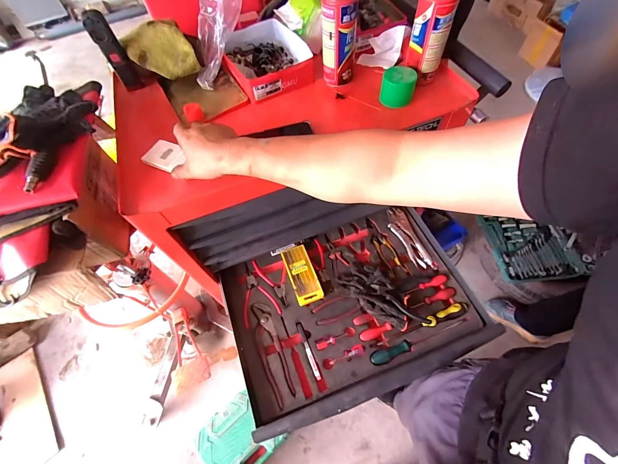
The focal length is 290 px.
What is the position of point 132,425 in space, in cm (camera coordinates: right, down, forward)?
(-74.2, 81.4, 119.1)

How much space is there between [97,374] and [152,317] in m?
0.786

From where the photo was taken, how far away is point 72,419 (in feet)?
4.004

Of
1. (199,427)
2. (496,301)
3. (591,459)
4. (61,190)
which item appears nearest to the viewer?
(591,459)

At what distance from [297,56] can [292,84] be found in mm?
111

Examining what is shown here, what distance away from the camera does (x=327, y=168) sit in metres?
0.369

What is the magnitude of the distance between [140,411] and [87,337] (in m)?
0.455

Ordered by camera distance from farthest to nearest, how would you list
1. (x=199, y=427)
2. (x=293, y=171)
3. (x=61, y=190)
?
(x=199, y=427), (x=61, y=190), (x=293, y=171)

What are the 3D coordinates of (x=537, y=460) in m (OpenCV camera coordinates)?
(0.206, 0.207, 0.261)

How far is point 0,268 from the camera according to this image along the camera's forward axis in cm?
42.6

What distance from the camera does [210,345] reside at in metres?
1.332

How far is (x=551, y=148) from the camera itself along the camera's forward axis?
206 mm

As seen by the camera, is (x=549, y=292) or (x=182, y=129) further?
(x=549, y=292)

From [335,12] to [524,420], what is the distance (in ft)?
2.083

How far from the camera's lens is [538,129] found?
208 millimetres

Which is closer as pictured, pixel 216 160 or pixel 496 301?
pixel 216 160

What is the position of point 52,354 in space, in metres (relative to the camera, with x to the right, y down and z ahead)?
(-1.224, 0.582, 1.349)

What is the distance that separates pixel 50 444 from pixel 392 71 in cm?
182.7

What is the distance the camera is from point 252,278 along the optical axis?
775 mm

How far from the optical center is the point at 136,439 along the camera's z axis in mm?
1168

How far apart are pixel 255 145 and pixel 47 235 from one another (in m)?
0.350

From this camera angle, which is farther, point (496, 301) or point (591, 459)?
point (496, 301)

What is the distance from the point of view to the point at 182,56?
595mm
